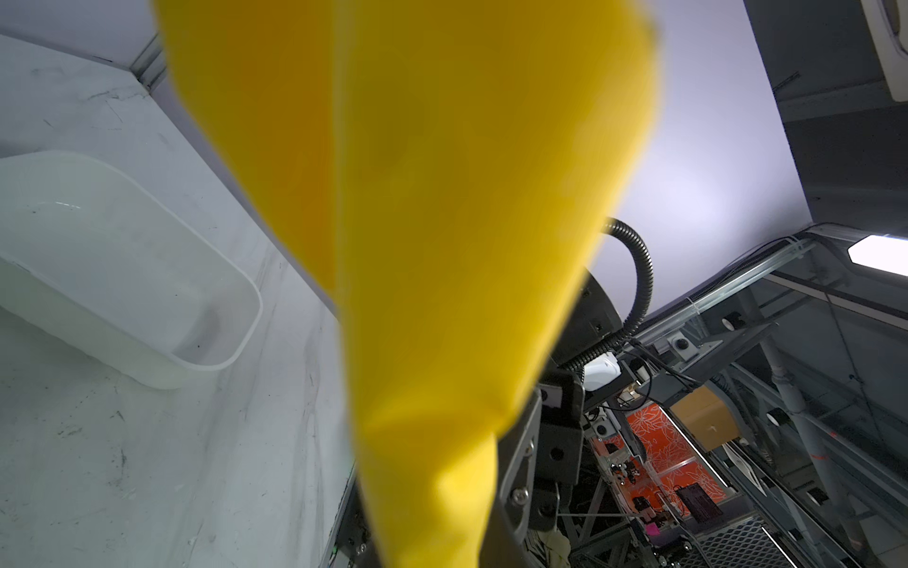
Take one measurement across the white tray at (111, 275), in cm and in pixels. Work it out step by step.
Real span ≈ 17.1 cm
Edges: (72, 345), (152, 197)
Apparent span = √((152 − 72)² + (345 − 197)²) = 168 px
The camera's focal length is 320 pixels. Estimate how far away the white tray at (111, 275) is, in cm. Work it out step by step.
Distance from the camera = focal length × real span / apparent span = 320 × 17.1 / 168 = 32.6 cm
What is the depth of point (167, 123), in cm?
57.3
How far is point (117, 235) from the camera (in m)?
0.382
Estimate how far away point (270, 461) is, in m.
0.401
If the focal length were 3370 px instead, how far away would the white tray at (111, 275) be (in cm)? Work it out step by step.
Distance from the camera = focal length × real span / apparent span = 3370 × 17.1 / 168 = 343.0 cm
